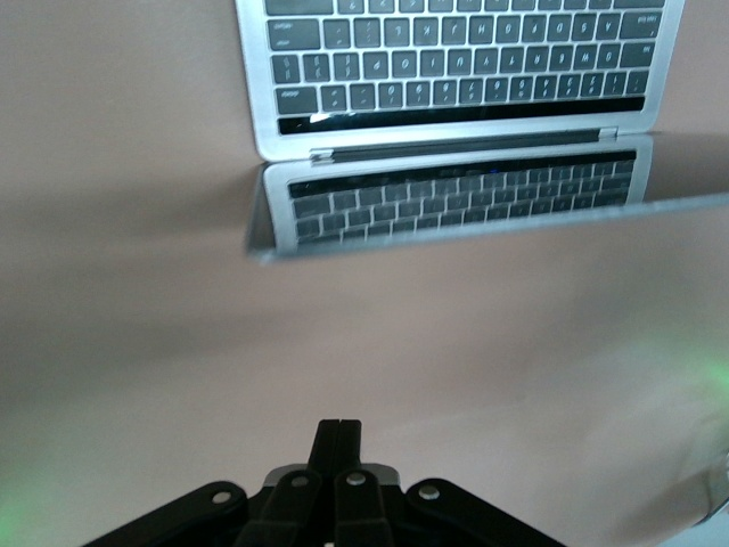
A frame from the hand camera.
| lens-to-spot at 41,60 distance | 24.2 cm. |
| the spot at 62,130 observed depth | 25.8 cm. |
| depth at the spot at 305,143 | 28.9 cm. |
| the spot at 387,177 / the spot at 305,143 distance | 5.9 cm. |
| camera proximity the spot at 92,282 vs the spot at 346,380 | The spot at 92,282. |
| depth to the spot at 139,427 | 36.2 cm. |
